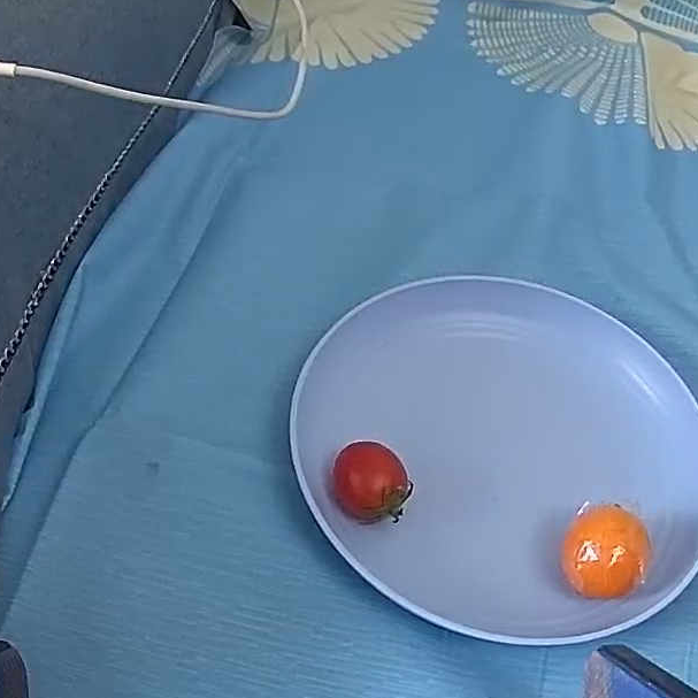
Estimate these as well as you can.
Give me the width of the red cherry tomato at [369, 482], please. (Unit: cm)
about 3.3 centimeters
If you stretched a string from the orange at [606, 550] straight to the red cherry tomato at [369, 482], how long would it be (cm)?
about 9.9 centimeters
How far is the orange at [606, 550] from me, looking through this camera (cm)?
about 32.0 centimeters
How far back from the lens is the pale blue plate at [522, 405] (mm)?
about 397 millimeters
